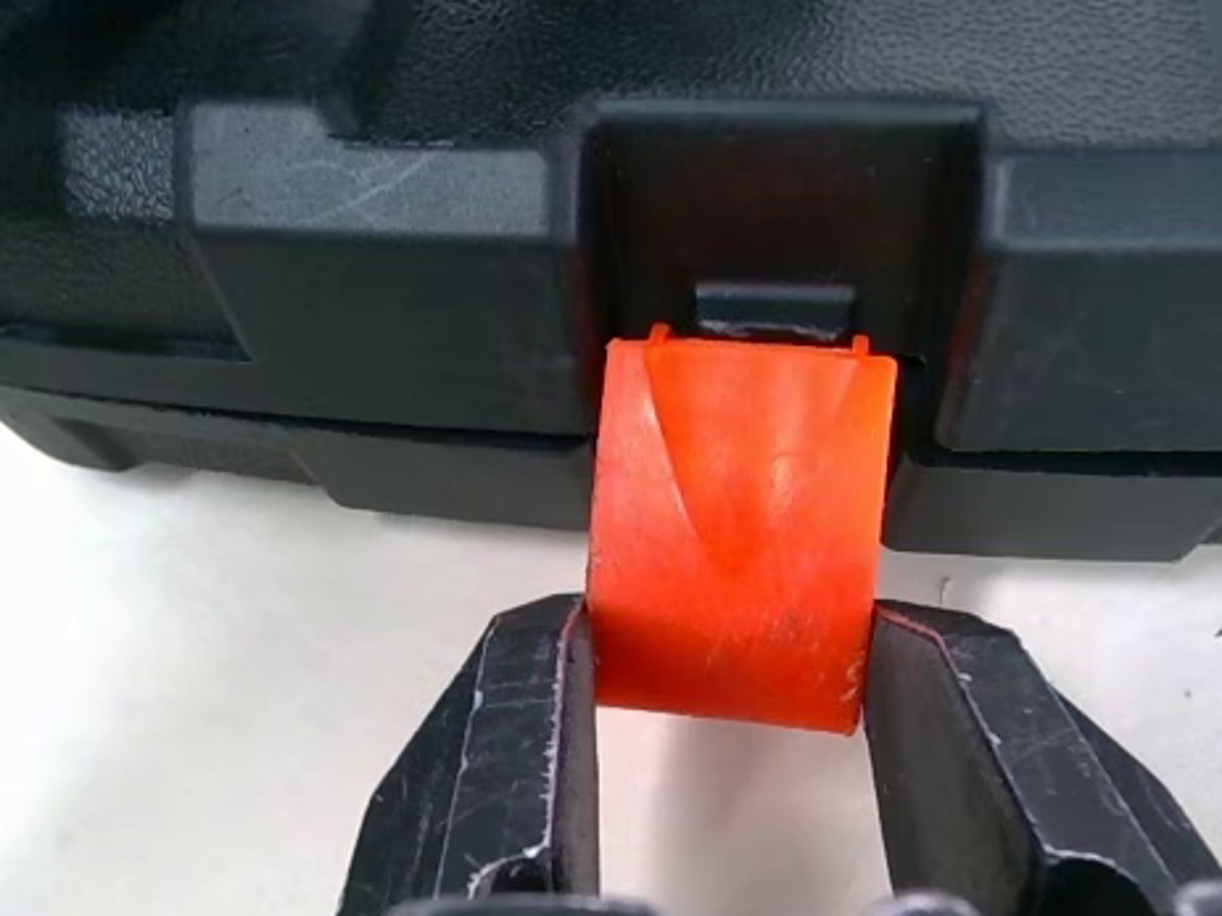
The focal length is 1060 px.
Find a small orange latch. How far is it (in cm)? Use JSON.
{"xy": [740, 529], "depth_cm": 9.7}
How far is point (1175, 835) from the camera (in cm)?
6.6
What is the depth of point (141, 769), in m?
0.150
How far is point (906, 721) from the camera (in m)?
0.088
